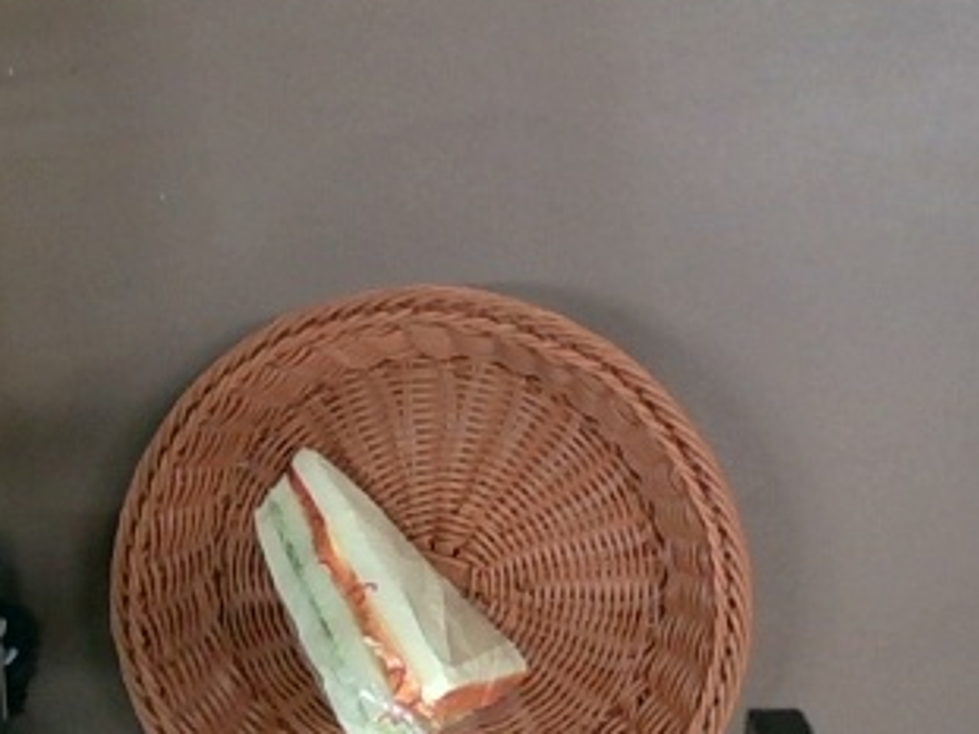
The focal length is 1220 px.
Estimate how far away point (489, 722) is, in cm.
60.5
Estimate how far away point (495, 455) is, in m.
0.586
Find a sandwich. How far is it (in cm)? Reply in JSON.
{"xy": [376, 612], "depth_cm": 51.1}
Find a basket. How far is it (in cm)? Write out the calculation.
Location: (618, 499)
Endpoints: (111, 596), (750, 596)
Size in pixels = 750 - 111 = 639 px
Physical size ≈ 29.2 cm
Depth = focal length · physical size / size in pixels = 1220 · 29.2 / 639 = 55.7 cm
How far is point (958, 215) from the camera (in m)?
0.581
